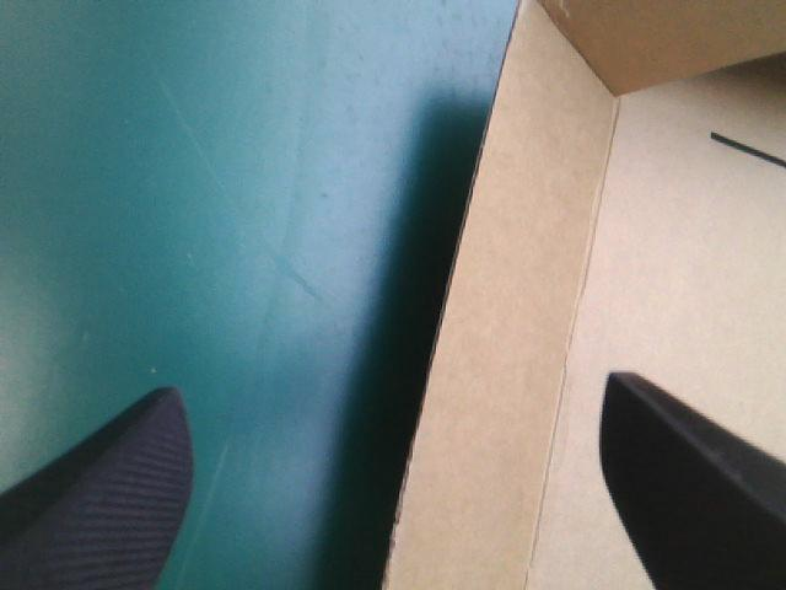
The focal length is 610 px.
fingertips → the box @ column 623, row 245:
215 mm.
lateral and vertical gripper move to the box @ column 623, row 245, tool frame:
Right: 115 mm, down: 25 mm.
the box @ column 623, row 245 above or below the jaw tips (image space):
Above.
